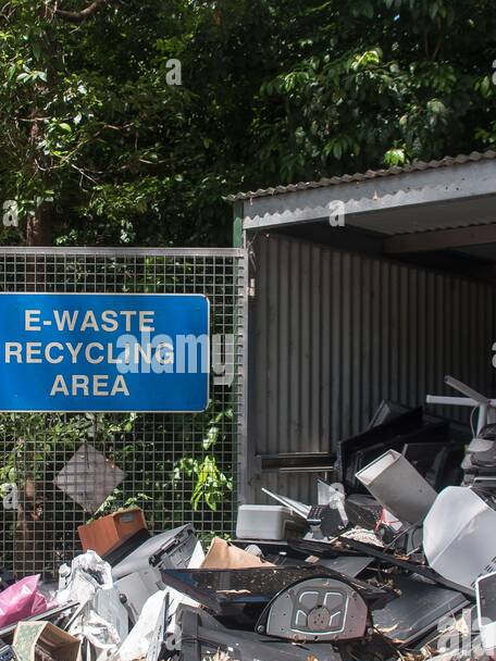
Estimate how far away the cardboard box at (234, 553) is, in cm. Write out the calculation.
Opposite edges: (202, 560), (271, 563)
Physical size ≈ 33.5 cm
Apparent size = √((271 - 202)² + (563 - 560)²) = 69 px
Focal length ≈ 1030 px
Distance from the camera = focal length × physical size / apparent size = 1030 × 33.5 / 69 = 500.1 cm
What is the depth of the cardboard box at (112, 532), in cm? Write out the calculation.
Opposite edges: (80, 545), (146, 521)
Physical size ≈ 39.1 cm
Apparent size = √((146 - 80)² + (545 - 521)²) = 70 px
Distance from the camera = focal length × physical size / apparent size = 1030 × 39.1 / 70 = 575.3 cm
